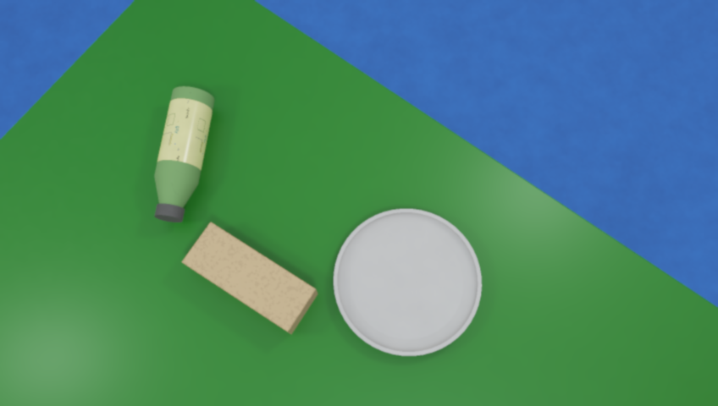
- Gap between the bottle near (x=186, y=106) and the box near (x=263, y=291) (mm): 32
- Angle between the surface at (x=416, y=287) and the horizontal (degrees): 0
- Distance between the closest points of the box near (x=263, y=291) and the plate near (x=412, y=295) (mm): 18
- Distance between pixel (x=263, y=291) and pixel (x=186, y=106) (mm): 225
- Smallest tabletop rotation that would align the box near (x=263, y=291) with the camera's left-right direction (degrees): 32
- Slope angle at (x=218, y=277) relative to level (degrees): 0
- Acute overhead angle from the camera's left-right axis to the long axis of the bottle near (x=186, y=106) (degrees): 84
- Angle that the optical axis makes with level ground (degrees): 74
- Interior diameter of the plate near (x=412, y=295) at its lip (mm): 151
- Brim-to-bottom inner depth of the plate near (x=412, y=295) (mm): 11
